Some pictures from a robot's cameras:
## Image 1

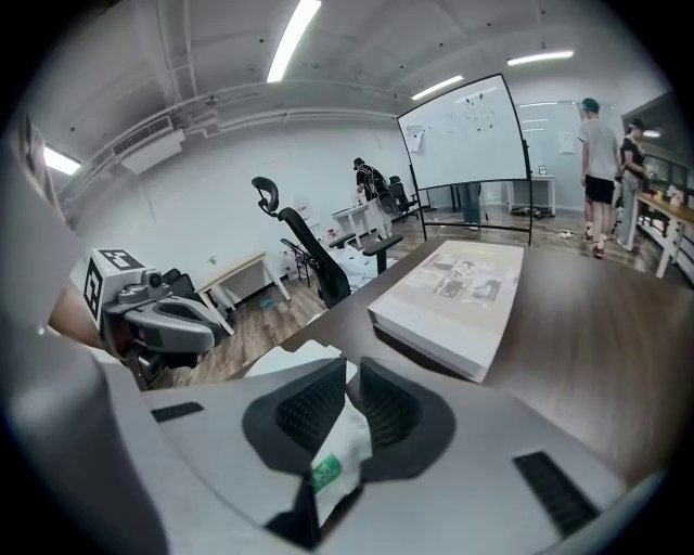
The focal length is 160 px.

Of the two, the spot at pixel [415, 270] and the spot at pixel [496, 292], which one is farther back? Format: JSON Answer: {"value": "spot at pixel [415, 270]"}
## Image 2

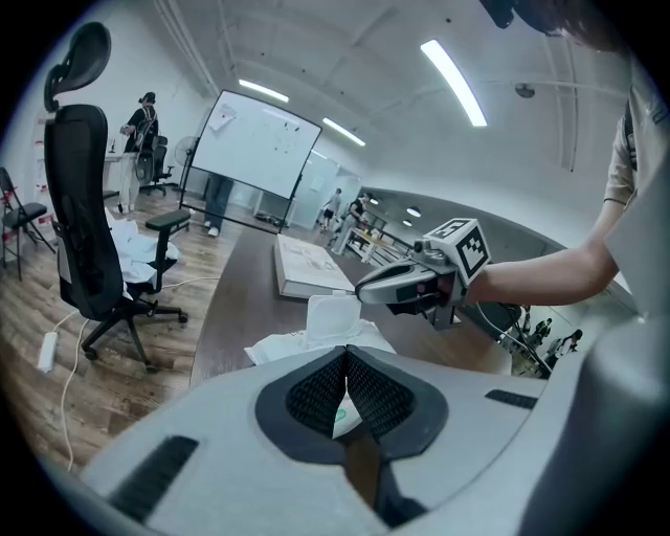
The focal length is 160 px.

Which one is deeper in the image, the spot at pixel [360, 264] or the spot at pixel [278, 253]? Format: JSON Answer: {"value": "spot at pixel [360, 264]"}
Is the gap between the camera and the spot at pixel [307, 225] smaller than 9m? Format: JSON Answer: {"value": true}
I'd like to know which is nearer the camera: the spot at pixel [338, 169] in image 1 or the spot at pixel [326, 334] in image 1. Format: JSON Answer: {"value": "spot at pixel [326, 334] in image 1"}
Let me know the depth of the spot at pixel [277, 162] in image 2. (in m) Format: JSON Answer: {"value_m": 1.45}
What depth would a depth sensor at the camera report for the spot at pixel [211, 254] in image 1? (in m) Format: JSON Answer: {"value_m": 2.17}
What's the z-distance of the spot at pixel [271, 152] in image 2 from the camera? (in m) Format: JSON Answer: {"value_m": 1.38}
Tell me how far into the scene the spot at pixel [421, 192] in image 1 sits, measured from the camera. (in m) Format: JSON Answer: {"value_m": 4.33}
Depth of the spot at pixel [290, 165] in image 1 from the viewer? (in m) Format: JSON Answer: {"value_m": 2.61}
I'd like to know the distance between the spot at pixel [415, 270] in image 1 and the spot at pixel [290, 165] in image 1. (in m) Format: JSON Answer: {"value_m": 3.38}
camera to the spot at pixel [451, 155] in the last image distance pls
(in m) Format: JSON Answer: {"value_m": 2.48}
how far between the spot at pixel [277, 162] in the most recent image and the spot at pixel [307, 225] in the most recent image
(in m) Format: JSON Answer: {"value_m": 3.67}
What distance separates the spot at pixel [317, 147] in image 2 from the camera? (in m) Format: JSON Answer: {"value_m": 4.02}
